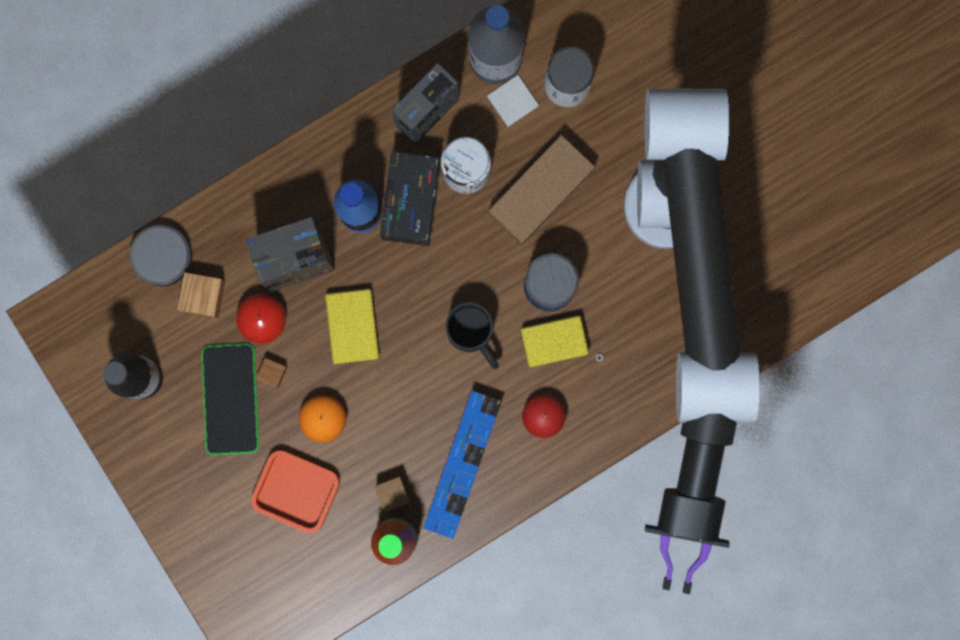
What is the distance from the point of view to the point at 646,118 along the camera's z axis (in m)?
2.766

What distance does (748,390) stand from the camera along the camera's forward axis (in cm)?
275.7

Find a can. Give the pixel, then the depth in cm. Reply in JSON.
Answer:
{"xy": [569, 76], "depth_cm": 292.8}

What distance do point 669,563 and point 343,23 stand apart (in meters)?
1.300

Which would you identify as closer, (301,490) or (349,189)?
(349,189)

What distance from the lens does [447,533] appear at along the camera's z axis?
2.976 meters

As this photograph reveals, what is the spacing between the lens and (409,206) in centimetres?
296.8

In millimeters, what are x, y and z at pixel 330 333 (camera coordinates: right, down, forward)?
(-210, 19, 3004)

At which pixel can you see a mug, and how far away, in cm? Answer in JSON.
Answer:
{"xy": [471, 330], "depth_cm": 302.7}

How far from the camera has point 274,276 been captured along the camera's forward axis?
286.1 cm

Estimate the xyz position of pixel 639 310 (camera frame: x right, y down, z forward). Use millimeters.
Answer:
(227, -14, 3033)

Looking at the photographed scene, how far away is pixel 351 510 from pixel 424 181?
1.562 feet

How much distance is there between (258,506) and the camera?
2992 millimetres

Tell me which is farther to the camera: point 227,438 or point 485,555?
point 485,555

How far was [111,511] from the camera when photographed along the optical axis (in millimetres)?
3651

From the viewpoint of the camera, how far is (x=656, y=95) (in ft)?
8.922

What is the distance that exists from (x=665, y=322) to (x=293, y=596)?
0.654m

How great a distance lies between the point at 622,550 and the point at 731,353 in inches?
37.47

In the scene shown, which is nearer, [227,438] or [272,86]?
[227,438]
